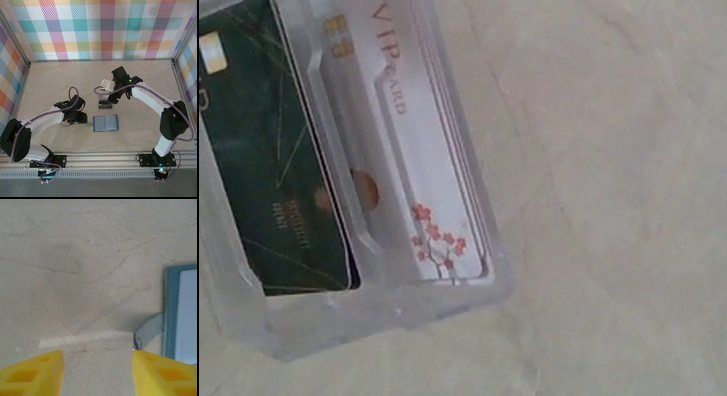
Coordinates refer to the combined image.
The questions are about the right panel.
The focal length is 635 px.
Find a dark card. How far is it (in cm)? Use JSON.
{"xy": [273, 147], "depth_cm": 18.4}
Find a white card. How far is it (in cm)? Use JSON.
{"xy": [418, 139], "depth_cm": 17.7}
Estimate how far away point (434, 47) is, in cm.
17.4
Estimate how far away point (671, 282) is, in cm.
26.6
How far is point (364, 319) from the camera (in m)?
0.225
